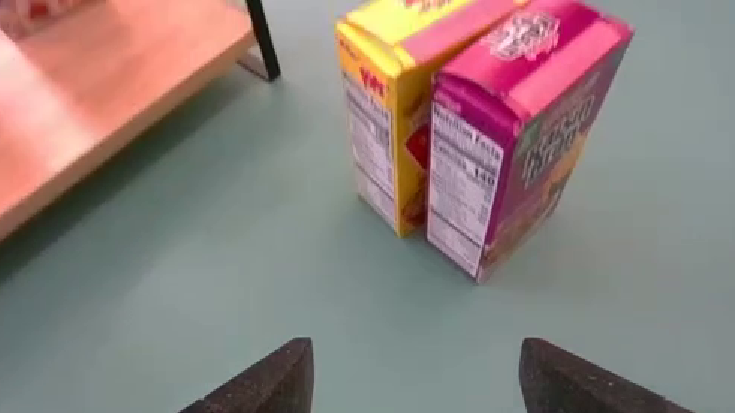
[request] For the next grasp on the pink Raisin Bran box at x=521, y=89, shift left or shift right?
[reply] right
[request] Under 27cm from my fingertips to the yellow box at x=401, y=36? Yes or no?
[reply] yes
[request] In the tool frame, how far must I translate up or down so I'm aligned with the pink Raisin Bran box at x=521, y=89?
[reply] up by 5.9cm
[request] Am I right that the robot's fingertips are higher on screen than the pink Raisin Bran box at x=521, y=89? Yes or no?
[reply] no
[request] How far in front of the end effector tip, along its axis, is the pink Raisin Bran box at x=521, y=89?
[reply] 8.6cm
